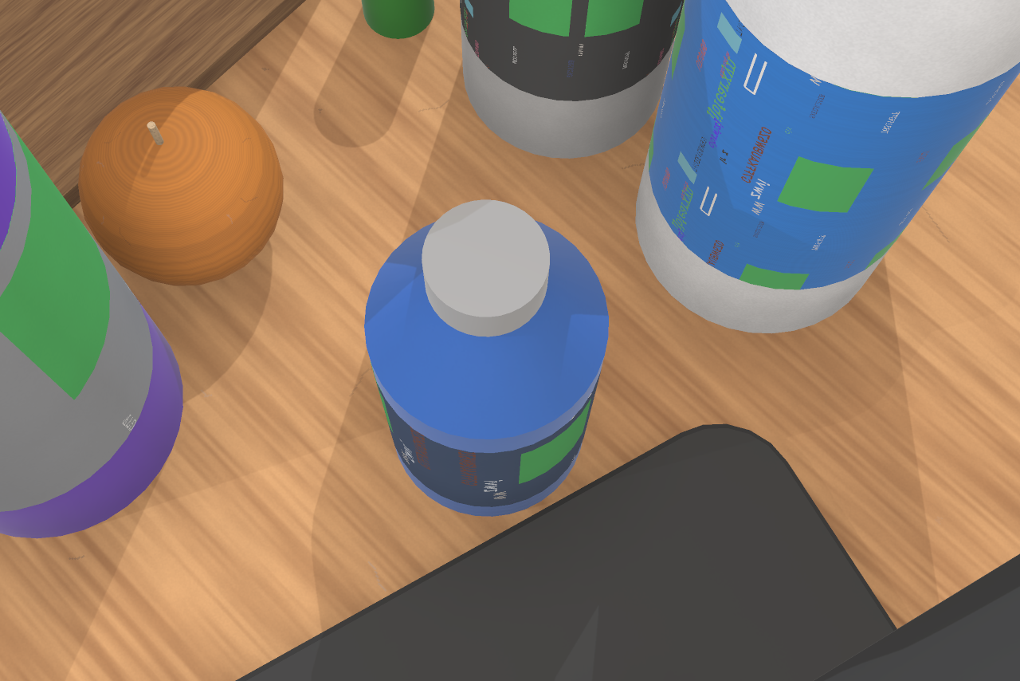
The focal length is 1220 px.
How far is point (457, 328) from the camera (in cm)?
29.3
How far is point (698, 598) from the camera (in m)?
0.39
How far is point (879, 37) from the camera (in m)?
0.26
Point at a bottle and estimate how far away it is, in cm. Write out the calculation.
Location: (487, 356)
Opposite edges: (379, 389), (608, 324)
Span in the image = √((608 − 379)² + (389 − 324)²) = 238 px
Real span ≈ 6.2 cm
Distance from the camera = focal length × real span / span in the image = 1220 × 6.2 / 238 = 31.8 cm
